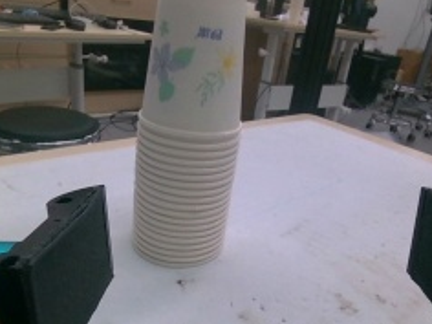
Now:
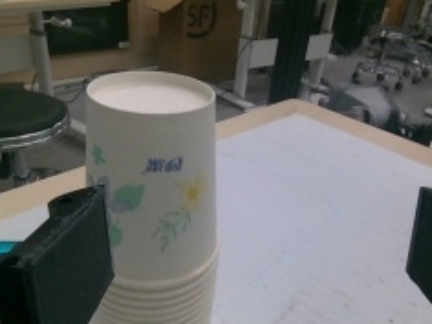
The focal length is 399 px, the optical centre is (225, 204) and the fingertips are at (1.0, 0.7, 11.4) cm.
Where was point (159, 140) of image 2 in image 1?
[208, 12]
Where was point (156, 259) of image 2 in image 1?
[196, 110]
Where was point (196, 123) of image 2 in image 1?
[234, 5]
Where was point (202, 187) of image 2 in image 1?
[233, 62]
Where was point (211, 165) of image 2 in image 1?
[240, 46]
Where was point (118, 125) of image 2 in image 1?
[181, 4]
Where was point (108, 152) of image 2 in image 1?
[171, 24]
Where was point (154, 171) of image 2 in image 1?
[203, 37]
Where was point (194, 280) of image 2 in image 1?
[223, 141]
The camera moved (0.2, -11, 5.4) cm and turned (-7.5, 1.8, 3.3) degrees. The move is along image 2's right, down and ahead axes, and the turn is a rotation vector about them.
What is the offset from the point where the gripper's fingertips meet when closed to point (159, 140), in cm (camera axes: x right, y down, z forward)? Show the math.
Same point in image 1: (208, 12)
Lens distortion: small
Corrected for the turn = (208, 12) rotated by (7.5, -1.8, -3.3) degrees = (180, -56)
Shift in y = -56 - 140 = -196 px
Pixels from centre = -56 - 204 = -260 px
Depth = (focal length · move down - pixels from centre · move ahead) / shift = (399 · (-11) - (-260) · 5.4) / (-196) = (-4389 - (-1404)) / (-196) = -2985 / (-196) = 15.2 cm
Right of the camera = (x - centre x) · depth / focal length = (159 - 225) · 15.2 / 399 = -2.5 cm
Down from the camera = (y - centre y) · depth / focal length = (140 - 204) · 15.2 / 399 = -2.4 cm
Offset = (right, down, depth) - fingertips = (-2.5, -2.4, 15.2) - (1.0, 0.7, 11.4) = (-3.5, -3.1, 3.8) cm
Would the fingertips close on that exact spot? no
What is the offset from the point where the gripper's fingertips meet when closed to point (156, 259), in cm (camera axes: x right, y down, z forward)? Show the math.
Same point in image 1: (196, 110)
Lens distortion: small
Corrected for the turn = (196, 110) rotated by (7.5, -1.8, -3.3) degrees = (175, 55)
Shift in y = 55 - 259 = -204 px
Pixels from centre = 55 - 204 = -149 px
Depth = (focal length · move down - pixels from centre · move ahead) / shift = (399 · (-11) - (-149) · 5.4) / (-204) = (-4389 - (-804.6)) / (-204) = -3584.4 / (-204) = 17.6 cm
Right of the camera = (x - centre x) · depth / focal length = (156 - 225) · 17.6 / 399 = -3.0 cm
Down from the camera = (y - centre y) · depth / focal length = (259 - 204) · 17.6 / 399 = 2.4 cm
Offset = (right, down, depth) - fingertips = (-3.0, 2.4, 17.6) - (1.0, 0.7, 11.4) = (-4.0, 1.7, 6.2) cm
Would the fingertips close on that exact spot? no
